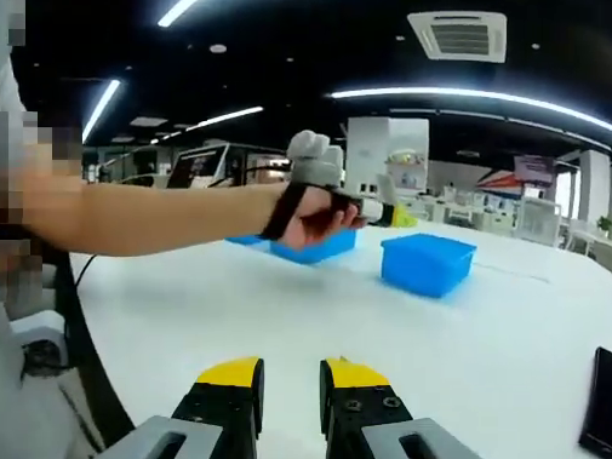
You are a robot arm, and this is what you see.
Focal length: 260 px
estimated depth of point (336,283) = 35.3 centimeters
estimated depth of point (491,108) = 333.7 centimeters
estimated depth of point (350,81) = 346.3 centimeters
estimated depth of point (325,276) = 37.8 centimeters
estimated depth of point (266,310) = 26.8 centimeters
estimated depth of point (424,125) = 367.8 centimeters
